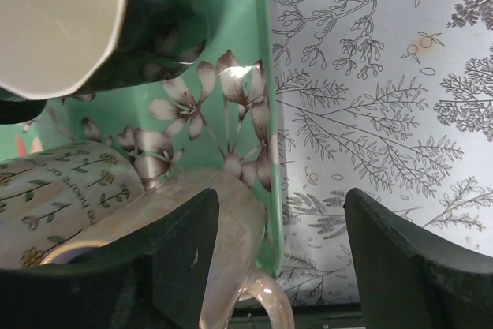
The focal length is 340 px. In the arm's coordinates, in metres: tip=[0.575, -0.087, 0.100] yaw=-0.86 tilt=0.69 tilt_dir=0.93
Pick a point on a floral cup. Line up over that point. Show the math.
Floral cup: at (40, 188)
Going straight down, the gripper lands at: (306, 151)
Offset right in the image: about -0.131 m
Offset up in the image: about -0.007 m
Image right, in the arm's axes = (cos(yaw), sin(yaw)) = (cos(-0.86), sin(-0.86)) = (0.652, -0.758)
Image up, in the arm's axes = (-sin(yaw), cos(yaw)) = (0.758, 0.652)
Move = offset right * image right + offset up * image up = -0.131 * (0.652, -0.758) + (-0.007) * (0.758, 0.652) = (-0.091, 0.095) m
Target = tip + move = (0.575, -0.087) + (-0.091, 0.095) = (0.484, 0.008) m
Length of the move = sqrt((-0.091)^2 + 0.095^2) = 0.132 m
Lined up to begin with (within 0.02 m)? 0.132 >= 0.02, so no
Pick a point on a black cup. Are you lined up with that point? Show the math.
Black cup: at (32, 14)
Going straight down, the gripper lands at: (306, 151)
Offset right in the image: about -0.091 m
Offset up in the image: about 0.073 m
Image right, in the arm's axes = (cos(yaw), sin(yaw)) = (cos(-0.86), sin(-0.86)) = (0.652, -0.758)
Image up, in the arm's axes = (-sin(yaw), cos(yaw)) = (0.758, 0.652)
Move = offset right * image right + offset up * image up = -0.091 * (0.652, -0.758) + 0.073 * (0.758, 0.652) = (-0.004, 0.117) m
Target = tip + move = (0.575, -0.087) + (-0.004, 0.117) = (0.571, 0.030) m
Length of the move = sqrt((-0.004)^2 + 0.117^2) = 0.117 m
Lined up (within 0.02 m)? 0.117 >= 0.02, so no
